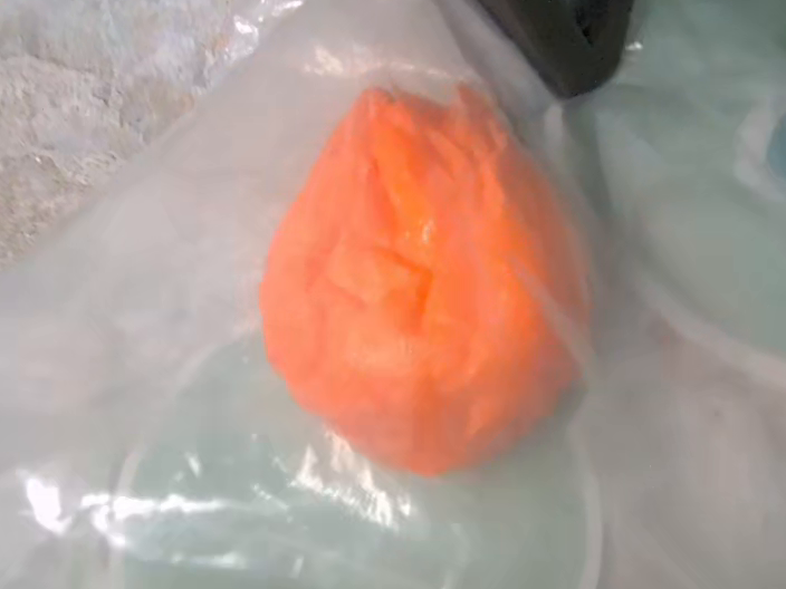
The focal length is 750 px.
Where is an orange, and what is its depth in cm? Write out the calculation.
Pixel: (423, 285)
Endpoints: (320, 152), (525, 433)
Span in pixels = √((525 - 320)² + (433 - 152)²) = 348 px
Physical span ≈ 6.4 cm
Depth = focal length × physical span / span in pixels = 750 × 6.4 / 348 = 13.8 cm
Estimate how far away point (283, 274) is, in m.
0.14
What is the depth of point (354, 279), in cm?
13.4
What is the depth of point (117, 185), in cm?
21.2
